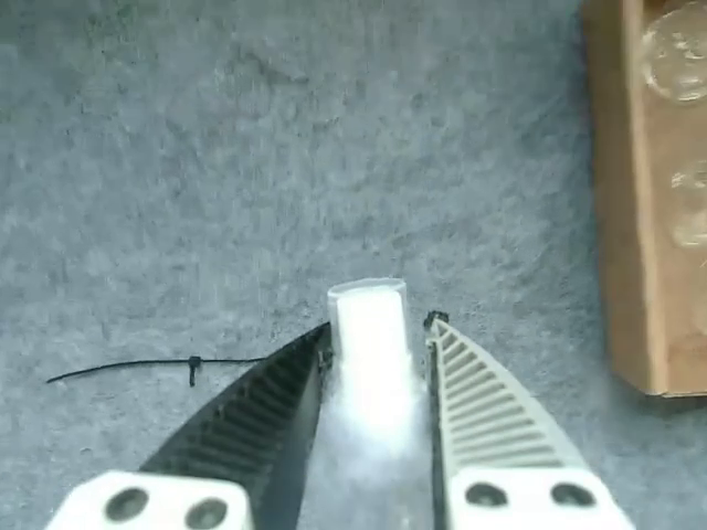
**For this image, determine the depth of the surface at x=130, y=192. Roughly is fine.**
Roughly 0.23 meters

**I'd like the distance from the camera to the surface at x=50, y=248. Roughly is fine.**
Roughly 0.24 meters

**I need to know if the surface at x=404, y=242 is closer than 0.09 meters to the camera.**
No

